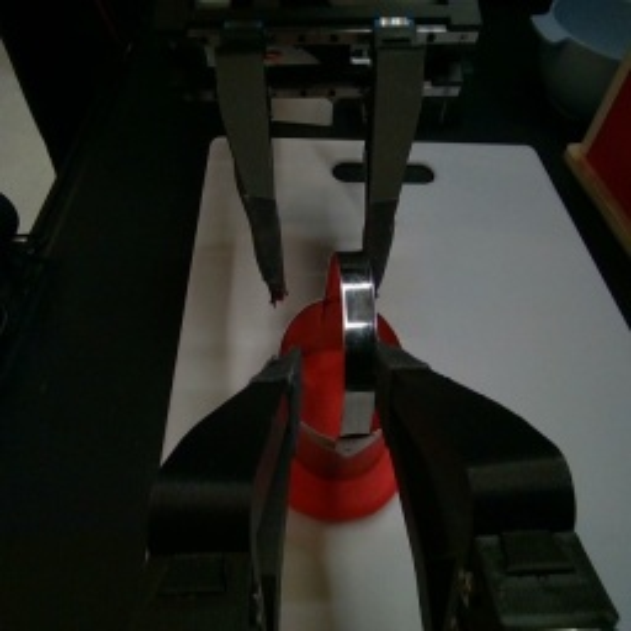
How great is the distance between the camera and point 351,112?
0.37 m

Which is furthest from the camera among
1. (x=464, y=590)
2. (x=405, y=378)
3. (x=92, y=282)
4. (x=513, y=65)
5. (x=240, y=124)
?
(x=513, y=65)

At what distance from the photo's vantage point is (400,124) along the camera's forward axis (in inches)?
6.83

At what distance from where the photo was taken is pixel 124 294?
24.7 centimetres

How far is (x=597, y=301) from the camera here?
264 mm

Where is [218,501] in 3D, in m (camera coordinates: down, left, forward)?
(0.026, 0.018, 0.071)

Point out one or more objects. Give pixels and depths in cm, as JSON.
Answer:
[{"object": "cutter", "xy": [353, 333], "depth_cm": 13.5}]

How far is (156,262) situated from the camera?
26.2cm

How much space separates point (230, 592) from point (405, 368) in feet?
0.22

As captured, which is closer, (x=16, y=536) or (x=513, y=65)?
(x=16, y=536)

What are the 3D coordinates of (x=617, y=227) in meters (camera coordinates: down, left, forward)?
(-0.049, -0.225, 0.285)

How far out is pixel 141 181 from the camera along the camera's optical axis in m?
0.30

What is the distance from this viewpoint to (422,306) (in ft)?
0.84

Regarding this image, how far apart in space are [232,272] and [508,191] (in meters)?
0.23

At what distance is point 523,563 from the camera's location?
0.220 feet

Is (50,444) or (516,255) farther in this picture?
(516,255)

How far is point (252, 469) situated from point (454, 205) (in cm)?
27.4

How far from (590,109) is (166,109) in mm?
385
